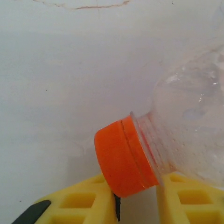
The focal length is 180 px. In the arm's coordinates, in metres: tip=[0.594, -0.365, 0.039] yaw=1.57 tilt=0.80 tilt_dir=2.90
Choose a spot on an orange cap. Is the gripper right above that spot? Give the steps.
Orange cap: at (126, 156)
Going straight down, the gripper lands at: (138, 179)
Gap right in the image ≈ -0.012 m
Gap up in the image ≈ 0.009 m
Image right, in the arm's axes = (cos(yaw), sin(yaw)) = (cos(1.57), sin(1.57)) = (0.001, 1.000)
Image up, in the arm's axes = (-sin(yaw), cos(yaw)) = (-1.000, 0.001)
Move = gap right × image right + gap up × image up = -0.012 × (0.001, 1.000) + 0.009 × (-1.000, 0.001) = (-0.009, -0.012) m
New position = tip + move = (0.594, -0.365) + (-0.009, -0.012) = (0.585, -0.377) m
Length of the move = √((-0.009)² + (-0.012)²) = 0.015 m
Lined up (within 0.02 m)? 0.015 < 0.02, so yes
